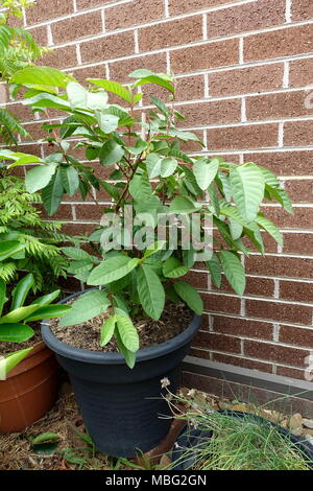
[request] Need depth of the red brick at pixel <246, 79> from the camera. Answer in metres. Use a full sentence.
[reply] Seen from the camera, the red brick at pixel <246, 79> lies at a depth of 1.54 m.
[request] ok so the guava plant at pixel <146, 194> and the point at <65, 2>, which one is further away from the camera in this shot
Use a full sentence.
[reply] Given the guava plant at pixel <146, 194> and the point at <65, 2>, the farther one from the lens is the point at <65, 2>.
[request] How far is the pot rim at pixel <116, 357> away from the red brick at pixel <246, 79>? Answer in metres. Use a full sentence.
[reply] The direct distance between the pot rim at pixel <116, 357> and the red brick at pixel <246, 79> works out to 0.91 m.
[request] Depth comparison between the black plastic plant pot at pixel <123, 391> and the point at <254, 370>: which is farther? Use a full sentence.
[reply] Comparing how far the black plastic plant pot at pixel <123, 391> and the point at <254, 370> are from the camera, the farther is the point at <254, 370>.
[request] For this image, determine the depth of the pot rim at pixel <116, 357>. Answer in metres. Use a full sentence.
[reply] The camera sees the pot rim at pixel <116, 357> at a depth of 1.32 m.
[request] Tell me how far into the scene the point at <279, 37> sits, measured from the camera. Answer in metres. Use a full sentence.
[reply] Looking through the camera, the point at <279, 37> is about 1.47 m away.
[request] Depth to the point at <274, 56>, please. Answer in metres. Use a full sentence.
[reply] From the lens, the point at <274, 56> is about 1.49 m away.
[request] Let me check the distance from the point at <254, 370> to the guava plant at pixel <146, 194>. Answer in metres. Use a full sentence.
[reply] The 3D distance between the point at <254, 370> and the guava plant at pixel <146, 194> comes to 0.85 m.
